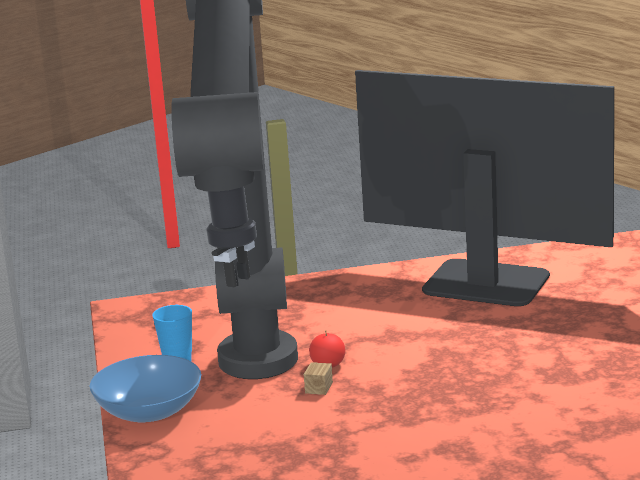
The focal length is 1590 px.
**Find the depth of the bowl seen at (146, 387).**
2.77 m.

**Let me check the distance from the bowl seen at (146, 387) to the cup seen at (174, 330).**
0.12 m.

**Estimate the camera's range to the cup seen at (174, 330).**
2.82 m.

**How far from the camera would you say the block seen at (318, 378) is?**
2.72 m.

